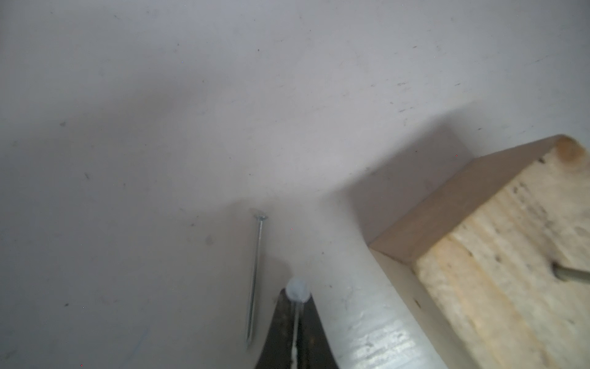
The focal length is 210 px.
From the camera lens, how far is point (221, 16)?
12.5 cm

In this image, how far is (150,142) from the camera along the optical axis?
0.113m

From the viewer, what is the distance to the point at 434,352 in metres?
0.101

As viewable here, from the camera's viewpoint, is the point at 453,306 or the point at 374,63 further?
the point at 374,63

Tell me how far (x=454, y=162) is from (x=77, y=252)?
203 millimetres

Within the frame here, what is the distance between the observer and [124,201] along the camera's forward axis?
108 millimetres

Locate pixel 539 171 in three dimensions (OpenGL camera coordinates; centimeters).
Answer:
(8.8, 0.3, -7.4)

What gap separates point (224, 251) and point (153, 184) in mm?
50

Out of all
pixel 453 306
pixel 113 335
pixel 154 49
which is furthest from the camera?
pixel 154 49

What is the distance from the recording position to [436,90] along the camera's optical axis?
0.397 ft

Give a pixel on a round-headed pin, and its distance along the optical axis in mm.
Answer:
(297, 290), 94 mm

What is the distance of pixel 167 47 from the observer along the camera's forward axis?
0.398ft

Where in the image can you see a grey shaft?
(572, 274)

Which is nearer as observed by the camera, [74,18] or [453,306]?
[453,306]

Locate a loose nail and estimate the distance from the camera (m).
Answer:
(256, 277), 0.104 m

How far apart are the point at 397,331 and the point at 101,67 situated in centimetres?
20.8

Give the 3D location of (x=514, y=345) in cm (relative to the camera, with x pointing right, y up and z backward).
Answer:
(7.1, -4.9, -6.6)

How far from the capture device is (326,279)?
0.344 feet

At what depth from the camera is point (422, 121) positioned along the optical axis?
118mm

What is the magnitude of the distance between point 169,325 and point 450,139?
0.568ft

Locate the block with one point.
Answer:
(511, 239)
